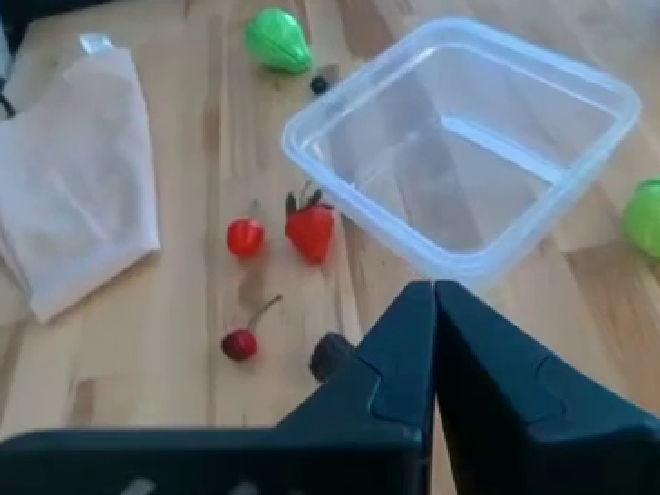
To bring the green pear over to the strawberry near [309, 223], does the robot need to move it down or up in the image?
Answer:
down
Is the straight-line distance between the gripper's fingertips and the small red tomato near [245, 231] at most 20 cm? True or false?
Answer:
False.
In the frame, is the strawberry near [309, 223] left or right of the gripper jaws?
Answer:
left
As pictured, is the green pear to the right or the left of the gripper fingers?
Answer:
left
